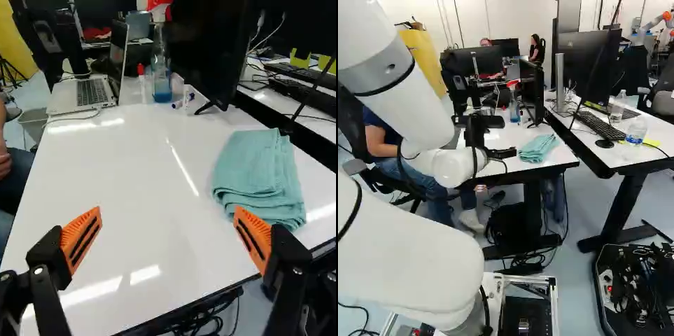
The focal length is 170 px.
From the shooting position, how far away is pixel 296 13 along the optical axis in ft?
1.709

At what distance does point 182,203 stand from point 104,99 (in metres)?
0.498

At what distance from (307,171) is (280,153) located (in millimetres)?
81

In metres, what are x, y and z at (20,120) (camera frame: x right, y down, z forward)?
(-1.234, -0.402, 1.381)

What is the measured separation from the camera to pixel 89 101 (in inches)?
23.25

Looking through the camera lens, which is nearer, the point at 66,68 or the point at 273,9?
the point at 273,9

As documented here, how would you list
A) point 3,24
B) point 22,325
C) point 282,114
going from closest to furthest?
point 22,325 → point 282,114 → point 3,24

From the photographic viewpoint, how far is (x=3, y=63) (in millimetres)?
2973

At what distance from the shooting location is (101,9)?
5.178ft

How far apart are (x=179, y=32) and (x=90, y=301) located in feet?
2.498

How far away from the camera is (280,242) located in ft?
0.367

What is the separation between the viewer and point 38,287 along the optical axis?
0.299 ft

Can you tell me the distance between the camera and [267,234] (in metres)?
0.130

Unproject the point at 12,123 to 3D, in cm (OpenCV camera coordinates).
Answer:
(-200.1, -57.4, 211.9)

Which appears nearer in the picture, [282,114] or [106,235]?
[106,235]

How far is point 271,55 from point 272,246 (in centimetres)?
131.2

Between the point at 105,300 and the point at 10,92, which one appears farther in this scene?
the point at 10,92

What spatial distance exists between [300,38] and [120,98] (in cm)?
62.7

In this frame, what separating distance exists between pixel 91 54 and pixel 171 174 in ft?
6.340

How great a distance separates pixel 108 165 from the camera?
0.364m

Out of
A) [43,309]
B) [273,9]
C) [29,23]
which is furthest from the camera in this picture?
[29,23]

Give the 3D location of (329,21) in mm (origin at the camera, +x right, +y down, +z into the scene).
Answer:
(446, -404, 458)

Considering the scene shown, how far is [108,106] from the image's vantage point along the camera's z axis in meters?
0.584
